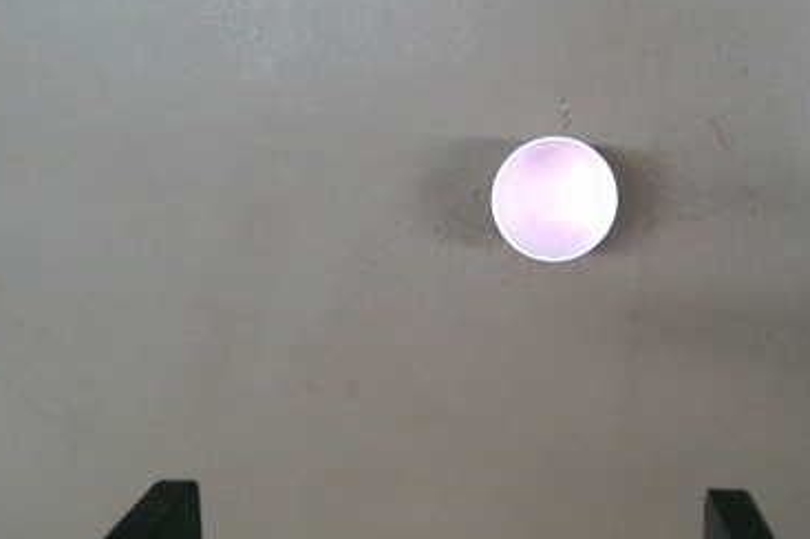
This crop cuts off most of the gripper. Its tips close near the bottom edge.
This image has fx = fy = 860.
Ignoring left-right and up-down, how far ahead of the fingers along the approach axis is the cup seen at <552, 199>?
42.2 centimetres
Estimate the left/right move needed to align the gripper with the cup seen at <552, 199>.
4.0 centimetres right
